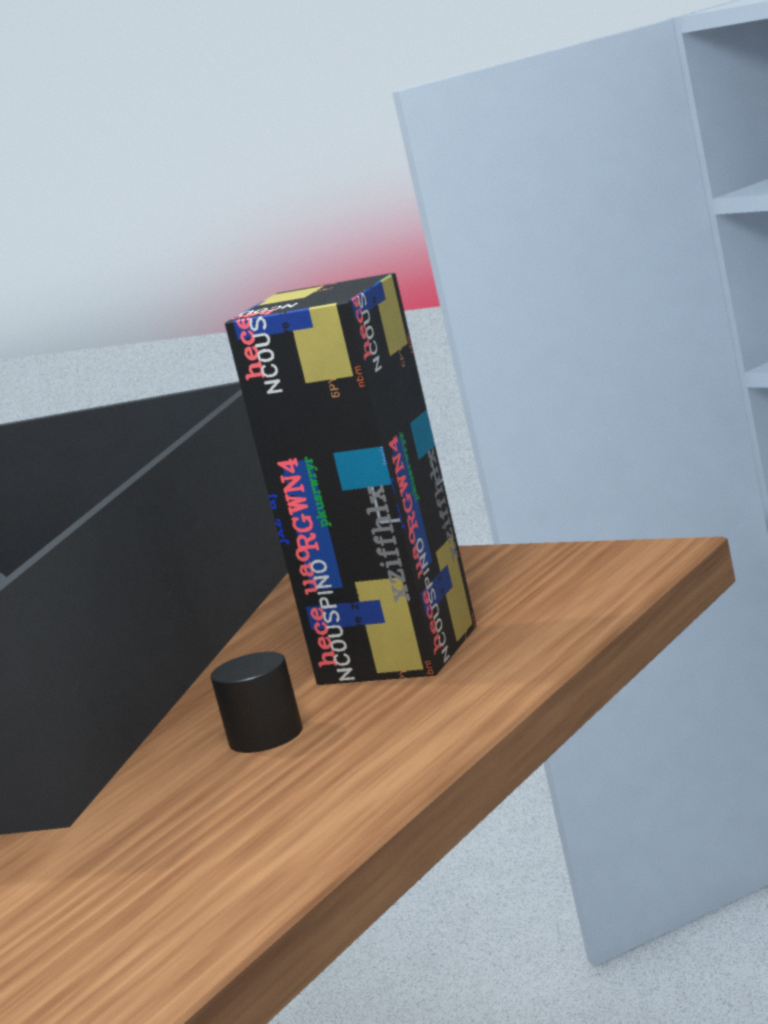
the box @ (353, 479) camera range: 0.97 m
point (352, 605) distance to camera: 1.00 m
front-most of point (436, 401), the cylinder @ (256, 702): the cylinder @ (256, 702)
